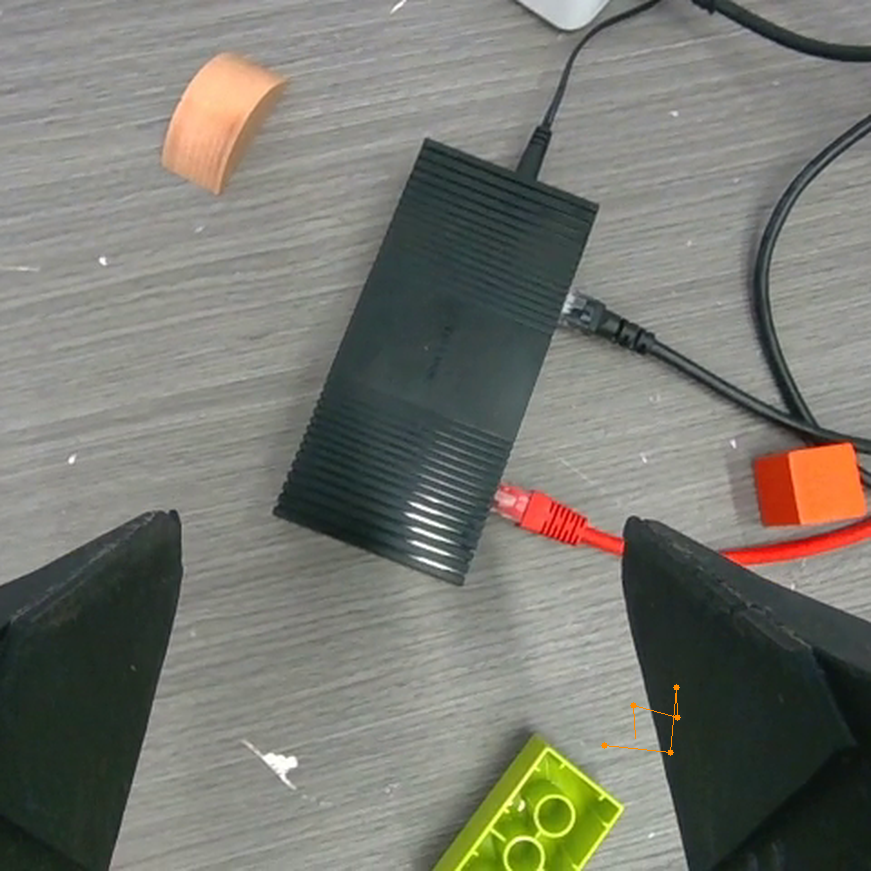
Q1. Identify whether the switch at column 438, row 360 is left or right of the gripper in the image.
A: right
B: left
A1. A

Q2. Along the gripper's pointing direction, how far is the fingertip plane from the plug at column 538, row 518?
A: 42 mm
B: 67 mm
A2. B

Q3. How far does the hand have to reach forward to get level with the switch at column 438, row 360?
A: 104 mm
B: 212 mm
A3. A

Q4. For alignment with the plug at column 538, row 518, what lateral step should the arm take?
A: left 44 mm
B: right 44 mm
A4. B

